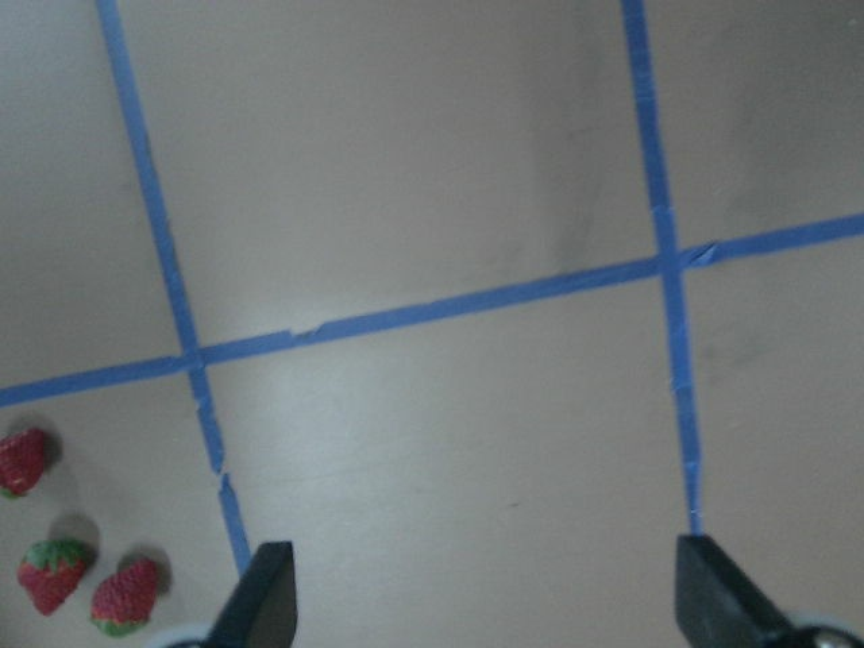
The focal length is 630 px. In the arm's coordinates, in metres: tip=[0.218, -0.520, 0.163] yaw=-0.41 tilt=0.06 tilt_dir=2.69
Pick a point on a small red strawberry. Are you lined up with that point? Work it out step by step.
Small red strawberry: at (51, 567)
Where the gripper would land: (481, 405)
Offset right in the picture ≈ -0.226 m
Offset up in the picture ≈ -0.081 m
Picture right, in the arm's axes = (cos(yaw), sin(yaw)) = (cos(-0.41), sin(-0.41)) = (0.917, -0.399)
Picture up, in the arm's axes = (-sin(yaw), cos(yaw)) = (0.399, 0.917)
Move = offset right × picture right + offset up × picture up = -0.226 × (0.917, -0.399) + (-0.081) × (0.399, 0.917) = (-0.240, 0.016) m
New position = tip + move = (0.218, -0.520) + (-0.240, 0.016) = (-0.022, -0.504) m
Distance to move = √((-0.240)² + 0.016²) = 0.241 m
Lined up (within 0.02 m)? 0.241 ≥ 0.02, so no
